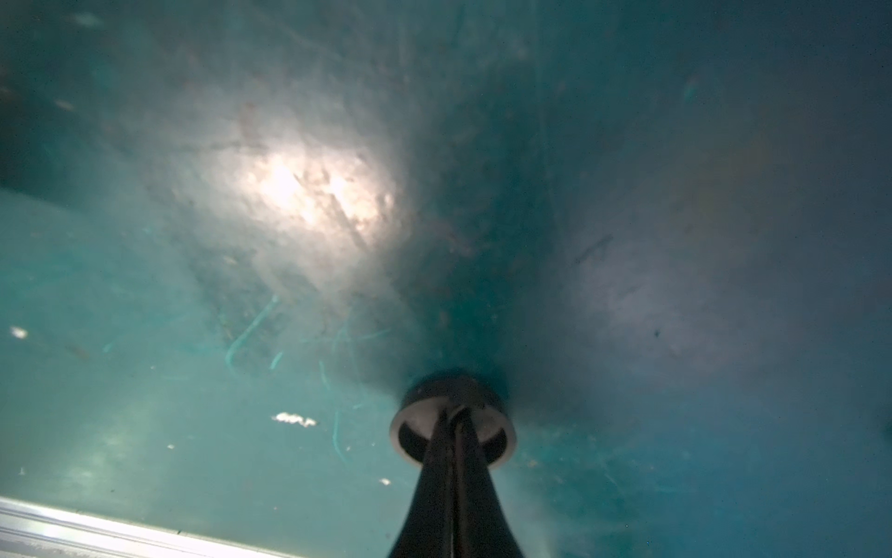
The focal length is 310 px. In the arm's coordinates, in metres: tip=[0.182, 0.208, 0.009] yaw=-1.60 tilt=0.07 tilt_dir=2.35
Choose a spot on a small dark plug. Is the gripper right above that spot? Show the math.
Small dark plug: pixel (420, 420)
Going straight down, the gripper lands at: (446, 426)
Offset right in the image ≈ -0.008 m
Offset up in the image ≈ 0.009 m
Image right, in the arm's axes = (cos(yaw), sin(yaw)) = (cos(-1.60), sin(-1.60)) = (-0.029, -1.000)
Image up, in the arm's axes = (-sin(yaw), cos(yaw)) = (1.000, -0.029)
Move = offset right · image right + offset up · image up = -0.008 · (-0.029, -1.000) + 0.009 · (1.000, -0.029) = (0.009, 0.008) m
Goal = tip + move = (0.182, 0.208) + (0.009, 0.008) = (0.191, 0.216) m
Distance to move = √(0.009² + 0.008²) = 0.012 m
Lined up (within 0.02 m)? 0.012 < 0.02, so yes
